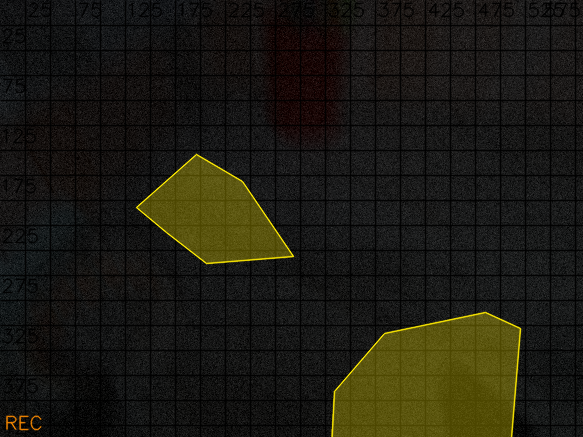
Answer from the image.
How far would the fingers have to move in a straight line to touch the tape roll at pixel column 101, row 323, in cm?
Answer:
Approx. 17.6 cm
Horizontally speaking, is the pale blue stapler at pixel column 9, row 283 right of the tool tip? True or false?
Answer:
False
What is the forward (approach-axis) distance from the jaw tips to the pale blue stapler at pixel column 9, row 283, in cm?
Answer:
Approx. 9.4 cm
